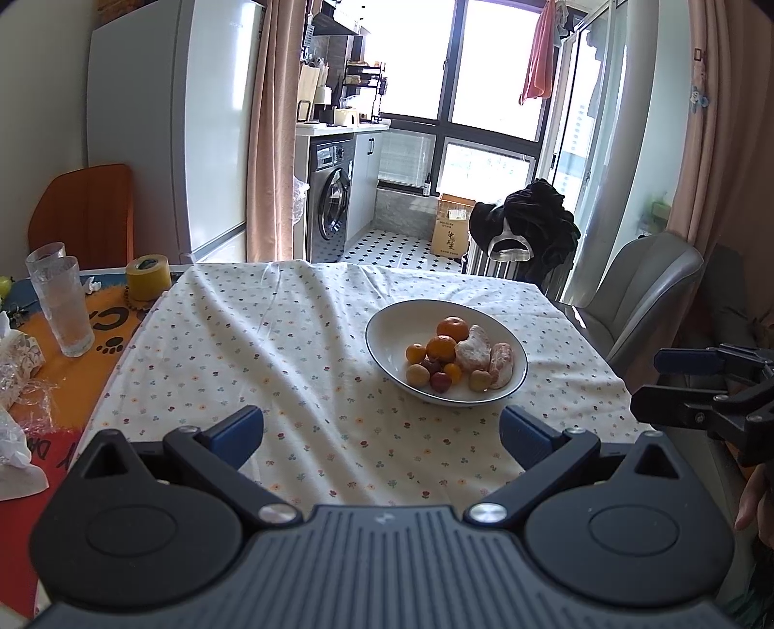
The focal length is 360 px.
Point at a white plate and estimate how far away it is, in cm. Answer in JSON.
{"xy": [401, 324], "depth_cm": 49.3}
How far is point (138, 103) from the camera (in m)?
0.76
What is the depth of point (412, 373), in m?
0.41
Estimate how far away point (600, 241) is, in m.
1.26
